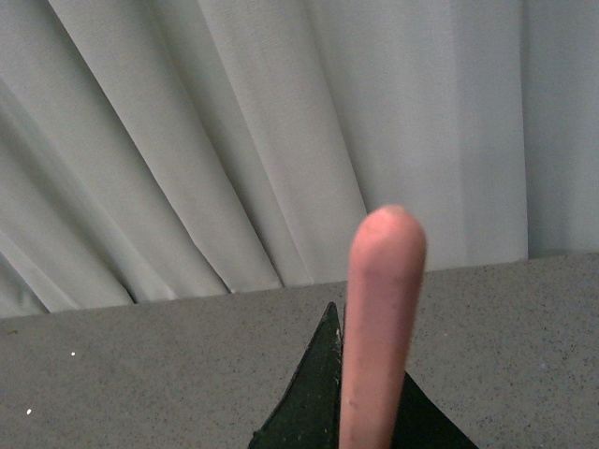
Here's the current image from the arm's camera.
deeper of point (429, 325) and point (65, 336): point (65, 336)
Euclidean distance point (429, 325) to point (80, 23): 44cm
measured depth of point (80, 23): 32cm
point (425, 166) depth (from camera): 38cm
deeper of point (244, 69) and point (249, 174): point (249, 174)
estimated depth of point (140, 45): 34cm
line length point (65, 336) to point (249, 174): 43cm
